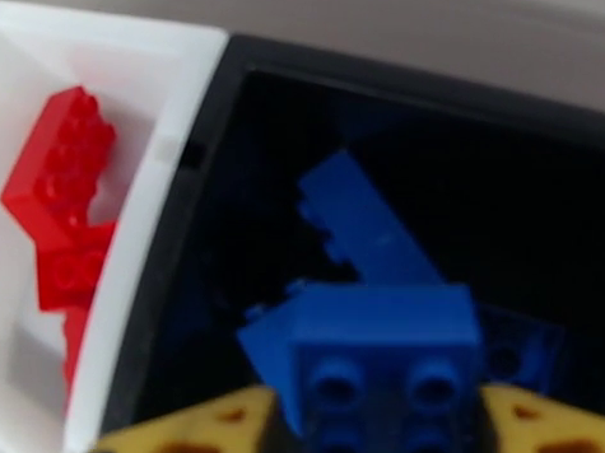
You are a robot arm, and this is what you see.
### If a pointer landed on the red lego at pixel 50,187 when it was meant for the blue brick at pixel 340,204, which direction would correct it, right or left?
right

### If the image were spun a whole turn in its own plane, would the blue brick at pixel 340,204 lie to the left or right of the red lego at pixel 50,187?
right

